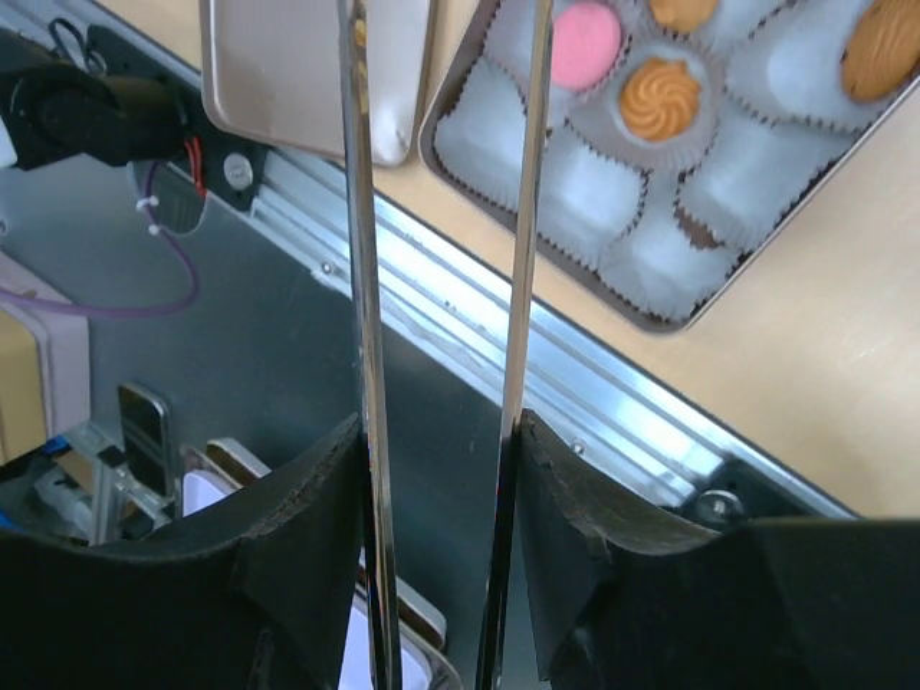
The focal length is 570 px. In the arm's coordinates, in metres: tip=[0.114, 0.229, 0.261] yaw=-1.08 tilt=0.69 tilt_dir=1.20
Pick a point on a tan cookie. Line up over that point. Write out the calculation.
Tan cookie: pixel (880, 58)
Where the gripper would land: (634, 258)
Offset right in the image ≈ 0.097 m
Offset up in the image ≈ 0.099 m
Image right, in the arm's axes = (cos(yaw), sin(yaw)) = (cos(-1.08), sin(-1.08)) = (0.471, -0.882)
Image up, in the arm's axes = (-sin(yaw), cos(yaw)) = (0.882, 0.471)
Move = offset right × image right + offset up × image up = 0.097 × (0.471, -0.882) + 0.099 × (0.882, 0.471) = (0.133, -0.039) m
New position = tip + move = (0.114, 0.229) + (0.133, -0.039) = (0.247, 0.190) m
Length of the move = √(0.133² + (-0.039)²) = 0.139 m
Lined up before moving (within 0.02 m)? 0.139 ≥ 0.02, so no
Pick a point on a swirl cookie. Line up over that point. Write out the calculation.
Swirl cookie: pixel (659, 99)
Where the gripper would land: (634, 258)
Offset right in the image ≈ 0.006 m
Offset up in the image ≈ 0.085 m
Image right, in the arm's axes = (cos(yaw), sin(yaw)) = (cos(-1.08), sin(-1.08)) = (0.471, -0.882)
Image up, in the arm's axes = (-sin(yaw), cos(yaw)) = (0.882, 0.471)
Move = offset right × image right + offset up × image up = 0.006 × (0.471, -0.882) + 0.085 × (0.882, 0.471) = (0.078, 0.035) m
New position = tip + move = (0.114, 0.229) + (0.078, 0.035) = (0.192, 0.264) m
Length of the move = √(0.078² + 0.035²) = 0.085 m
Lined up before moving (within 0.02 m)? 0.085 ≥ 0.02, so no
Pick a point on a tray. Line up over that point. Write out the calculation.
Tray: pixel (269, 61)
Where the gripper would land: (634, 258)
Offset right in the image ≈ -0.272 m
Offset up in the image ≈ 0.121 m
Image right, in the arm's axes = (cos(yaw), sin(yaw)) = (cos(-1.08), sin(-1.08)) = (0.471, -0.882)
Image up, in the arm's axes = (-sin(yaw), cos(yaw)) = (0.882, 0.471)
Move = offset right × image right + offset up × image up = -0.272 × (0.471, -0.882) + 0.121 × (0.882, 0.471) = (-0.021, 0.297) m
New position = tip + move = (0.114, 0.229) + (-0.021, 0.297) = (0.093, 0.526) m
Length of the move = √((-0.021)² + 0.297²) = 0.298 m
Lined up before moving (within 0.02 m)? 0.298 ≥ 0.02, so no
